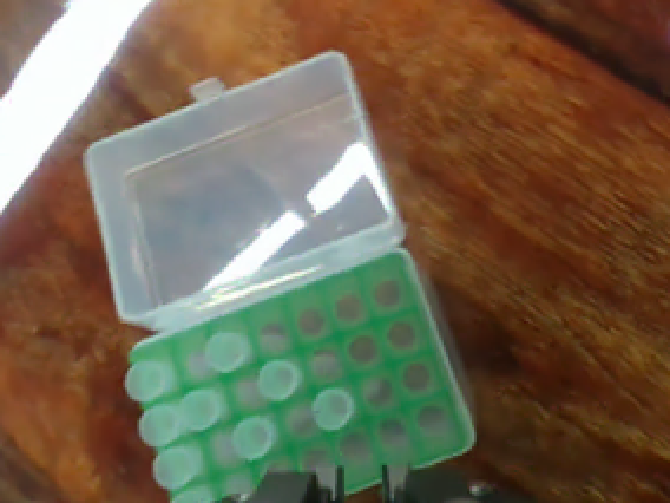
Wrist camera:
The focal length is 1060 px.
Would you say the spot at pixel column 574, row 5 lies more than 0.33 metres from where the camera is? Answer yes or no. Yes.
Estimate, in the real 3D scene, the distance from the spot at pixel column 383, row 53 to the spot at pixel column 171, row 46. About 0.120 metres.
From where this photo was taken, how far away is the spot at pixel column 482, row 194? About 0.561 metres.
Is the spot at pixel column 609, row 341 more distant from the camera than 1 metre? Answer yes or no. No.
